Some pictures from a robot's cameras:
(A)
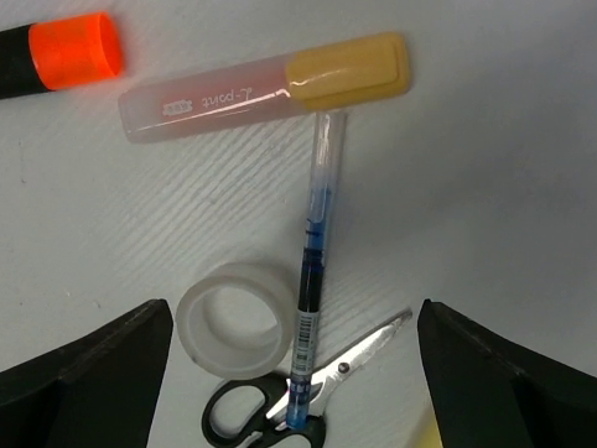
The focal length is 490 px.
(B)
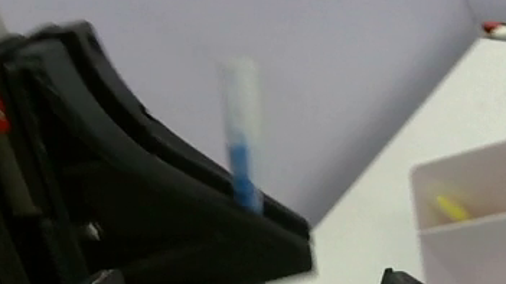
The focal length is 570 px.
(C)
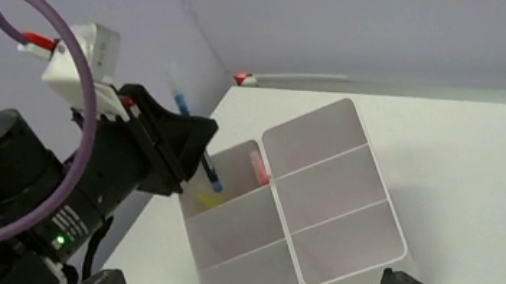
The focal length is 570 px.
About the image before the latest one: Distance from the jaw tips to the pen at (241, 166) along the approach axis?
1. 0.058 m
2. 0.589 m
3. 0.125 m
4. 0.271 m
1
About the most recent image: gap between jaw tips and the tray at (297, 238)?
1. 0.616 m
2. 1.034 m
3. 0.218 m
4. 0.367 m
4
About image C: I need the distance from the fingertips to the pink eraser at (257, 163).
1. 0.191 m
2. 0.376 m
2
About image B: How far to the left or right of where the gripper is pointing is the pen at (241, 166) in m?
0.003 m left
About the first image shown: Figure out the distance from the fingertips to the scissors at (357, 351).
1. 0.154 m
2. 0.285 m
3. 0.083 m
3
